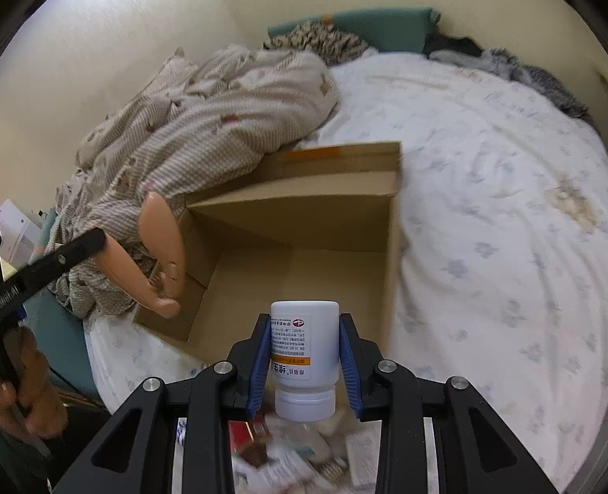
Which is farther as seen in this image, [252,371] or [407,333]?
[407,333]

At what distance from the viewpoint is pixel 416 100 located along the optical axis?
415 mm

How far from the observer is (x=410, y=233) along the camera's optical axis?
26.8 cm

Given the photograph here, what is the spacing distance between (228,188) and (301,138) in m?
0.17

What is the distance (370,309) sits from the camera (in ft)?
0.81

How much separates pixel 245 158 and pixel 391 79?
1.515 ft

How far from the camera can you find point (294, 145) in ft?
1.38

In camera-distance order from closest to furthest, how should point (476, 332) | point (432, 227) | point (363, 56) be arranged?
1. point (476, 332)
2. point (432, 227)
3. point (363, 56)

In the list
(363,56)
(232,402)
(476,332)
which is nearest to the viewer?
(232,402)

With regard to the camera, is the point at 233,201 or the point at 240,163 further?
the point at 240,163

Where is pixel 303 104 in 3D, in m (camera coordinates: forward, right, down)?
(0.413, -0.001, -0.275)

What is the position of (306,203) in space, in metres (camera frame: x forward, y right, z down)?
(0.242, 0.002, -0.043)

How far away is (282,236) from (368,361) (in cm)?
23.3

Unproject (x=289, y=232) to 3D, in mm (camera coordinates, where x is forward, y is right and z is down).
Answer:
(290, -17, -17)

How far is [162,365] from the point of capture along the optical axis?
11.09 inches

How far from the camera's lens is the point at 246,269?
0.33 meters

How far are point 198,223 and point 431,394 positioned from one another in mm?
331

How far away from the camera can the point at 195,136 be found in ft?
1.01

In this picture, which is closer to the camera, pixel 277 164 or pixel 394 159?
pixel 394 159

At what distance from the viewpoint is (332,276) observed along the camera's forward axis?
0.28 metres

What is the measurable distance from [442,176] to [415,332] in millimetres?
215

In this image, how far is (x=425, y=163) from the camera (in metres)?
0.31

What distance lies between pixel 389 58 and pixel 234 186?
0.70 metres
